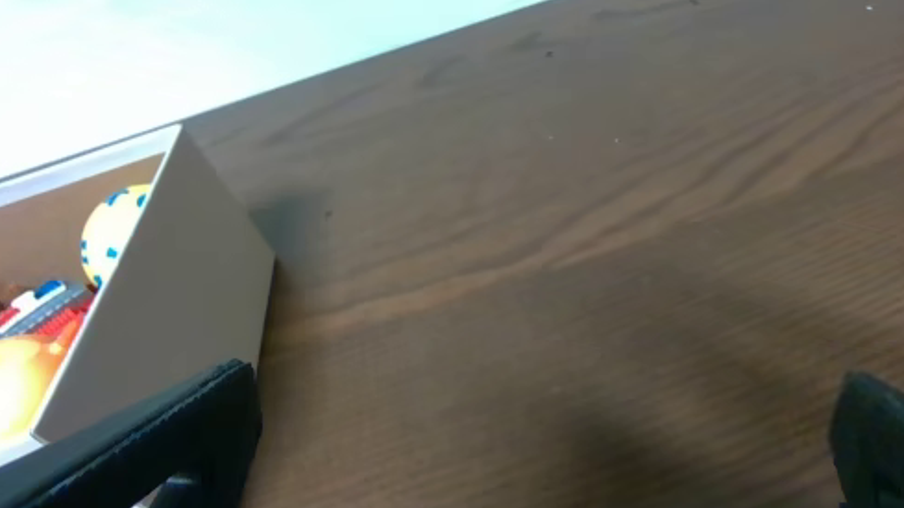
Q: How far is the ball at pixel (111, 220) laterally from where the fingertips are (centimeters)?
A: Roughly 20.6 centimeters to the left for the ball at pixel (111, 220).
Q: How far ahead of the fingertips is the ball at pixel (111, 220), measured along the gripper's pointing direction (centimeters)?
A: 18.3 centimeters from the fingertips.
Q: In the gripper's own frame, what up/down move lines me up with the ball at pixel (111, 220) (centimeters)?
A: For the arm to point straight at the ball at pixel (111, 220), its up/down shift in the end effector's frame is 5.8 centimeters down.
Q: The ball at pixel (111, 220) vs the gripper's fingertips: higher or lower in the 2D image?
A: The ball at pixel (111, 220) is higher in the 2D image.
